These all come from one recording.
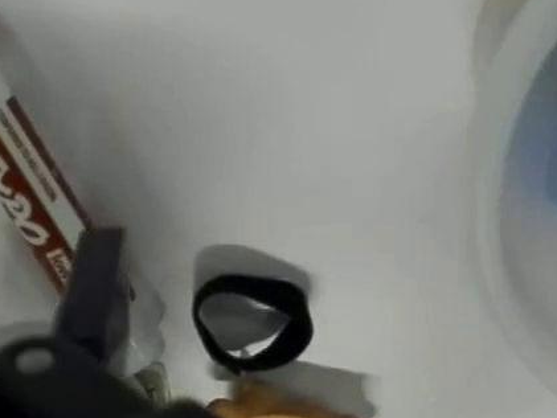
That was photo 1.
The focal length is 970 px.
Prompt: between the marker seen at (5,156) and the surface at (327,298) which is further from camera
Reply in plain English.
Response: The surface at (327,298) is the farther one.

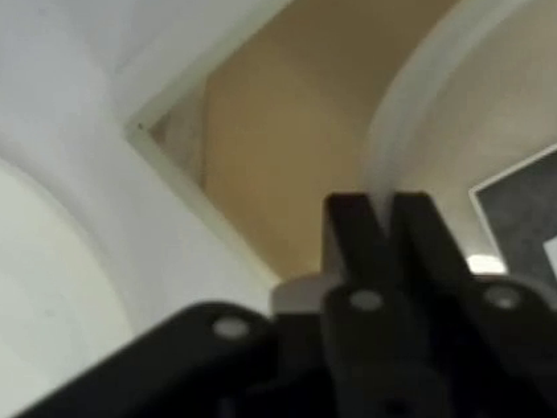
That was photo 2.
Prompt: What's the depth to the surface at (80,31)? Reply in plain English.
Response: 226 mm or so.

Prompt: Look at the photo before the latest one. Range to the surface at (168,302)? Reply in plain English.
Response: I'd say 282 mm.

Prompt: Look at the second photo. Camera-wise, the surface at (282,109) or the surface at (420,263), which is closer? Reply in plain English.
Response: The surface at (420,263) is nearer.

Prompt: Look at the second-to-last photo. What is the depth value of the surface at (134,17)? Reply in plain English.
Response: It's roughly 244 mm from the lens.

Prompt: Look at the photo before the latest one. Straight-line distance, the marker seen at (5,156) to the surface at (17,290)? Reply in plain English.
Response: That's roughly 52 mm.

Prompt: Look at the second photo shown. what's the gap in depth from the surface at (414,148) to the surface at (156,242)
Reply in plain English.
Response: I'd say 68 mm.

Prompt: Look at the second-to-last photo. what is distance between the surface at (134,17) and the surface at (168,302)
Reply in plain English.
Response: The distance is about 85 mm.

